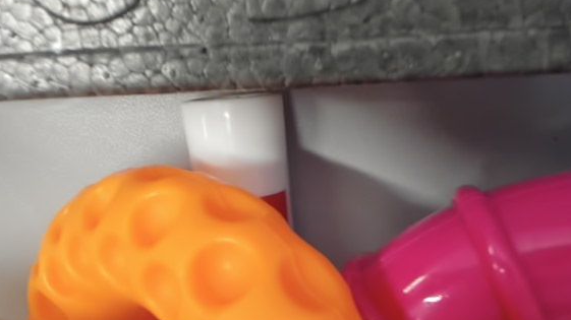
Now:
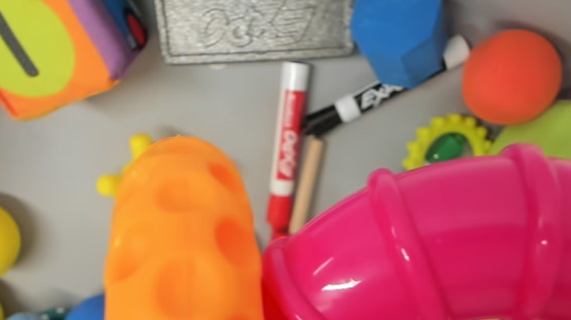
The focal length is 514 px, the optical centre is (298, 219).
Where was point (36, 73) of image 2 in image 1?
out of view
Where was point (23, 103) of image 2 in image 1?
out of view
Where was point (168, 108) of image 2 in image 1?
out of view
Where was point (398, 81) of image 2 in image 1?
out of view
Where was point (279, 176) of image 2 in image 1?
out of view
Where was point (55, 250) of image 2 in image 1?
out of view
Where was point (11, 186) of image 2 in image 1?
out of view
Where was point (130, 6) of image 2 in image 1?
out of view
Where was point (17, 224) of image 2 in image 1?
out of view
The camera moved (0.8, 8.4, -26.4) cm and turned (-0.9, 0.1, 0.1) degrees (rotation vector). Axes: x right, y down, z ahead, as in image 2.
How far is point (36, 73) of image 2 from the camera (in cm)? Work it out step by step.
Match in image 1: out of view, so can't triangulate
Depth by eye ≈ 29.9 cm
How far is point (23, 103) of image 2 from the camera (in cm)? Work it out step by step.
Match in image 1: out of view, so can't triangulate
Depth by eye ≈ 30.8 cm
